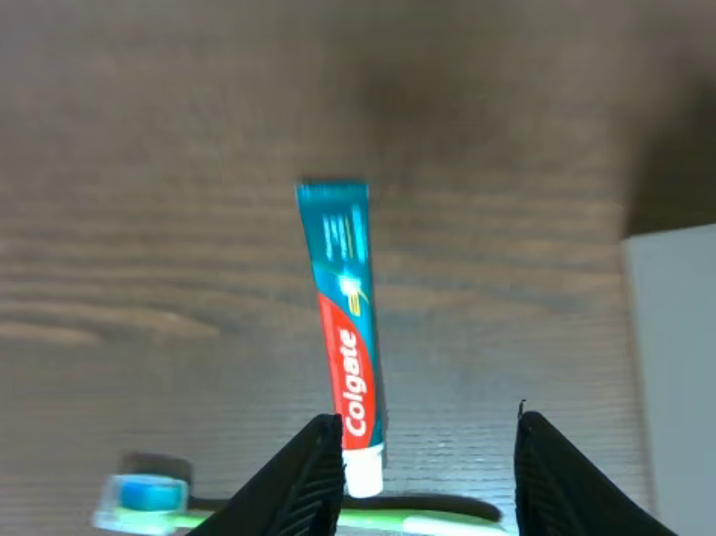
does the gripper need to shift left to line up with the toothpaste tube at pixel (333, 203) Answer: Yep
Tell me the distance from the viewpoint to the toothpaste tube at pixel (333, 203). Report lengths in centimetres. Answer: 24
